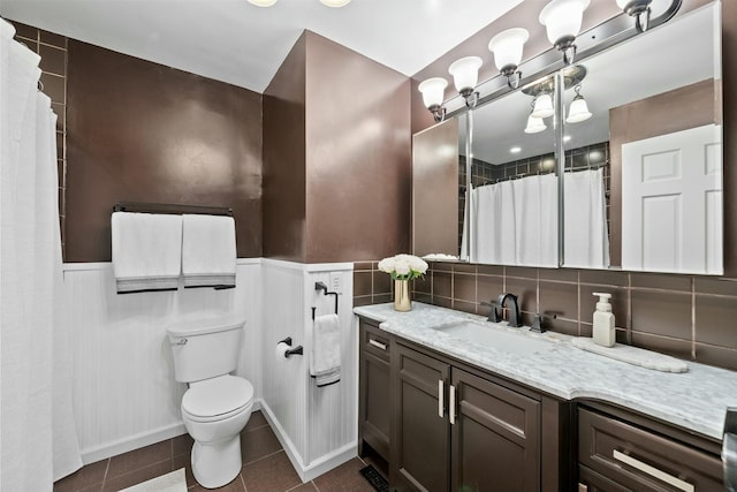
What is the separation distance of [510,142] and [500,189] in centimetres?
24

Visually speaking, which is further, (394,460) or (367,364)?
(367,364)

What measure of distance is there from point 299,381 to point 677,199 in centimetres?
188

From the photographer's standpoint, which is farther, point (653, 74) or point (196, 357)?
point (196, 357)

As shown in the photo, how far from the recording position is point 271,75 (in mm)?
2143

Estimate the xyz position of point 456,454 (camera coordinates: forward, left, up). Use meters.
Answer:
(1.17, -0.35, -0.82)

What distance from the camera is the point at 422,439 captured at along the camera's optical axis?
4.39 feet

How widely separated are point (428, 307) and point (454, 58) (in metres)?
1.61

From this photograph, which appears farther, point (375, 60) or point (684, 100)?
point (375, 60)

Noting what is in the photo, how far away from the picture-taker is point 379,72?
2.02 m

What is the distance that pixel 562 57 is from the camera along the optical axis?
1.34m

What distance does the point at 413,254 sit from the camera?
6.89ft

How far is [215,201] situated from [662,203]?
2.48 m

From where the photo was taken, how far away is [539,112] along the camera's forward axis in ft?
4.66

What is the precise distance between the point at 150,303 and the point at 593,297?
2.49m

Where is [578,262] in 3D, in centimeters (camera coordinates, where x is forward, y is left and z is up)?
(128, -91, -7)

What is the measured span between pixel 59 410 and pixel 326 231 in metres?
1.73

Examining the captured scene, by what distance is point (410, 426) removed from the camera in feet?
4.60

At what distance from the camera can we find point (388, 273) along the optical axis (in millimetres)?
2004

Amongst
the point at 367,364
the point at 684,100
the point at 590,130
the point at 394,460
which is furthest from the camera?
the point at 367,364

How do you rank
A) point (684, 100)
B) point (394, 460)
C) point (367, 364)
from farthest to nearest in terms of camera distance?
point (367, 364) → point (394, 460) → point (684, 100)

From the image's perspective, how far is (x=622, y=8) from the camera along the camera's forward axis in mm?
1134

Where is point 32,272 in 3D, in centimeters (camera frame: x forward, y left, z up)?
(104, 118, -9)
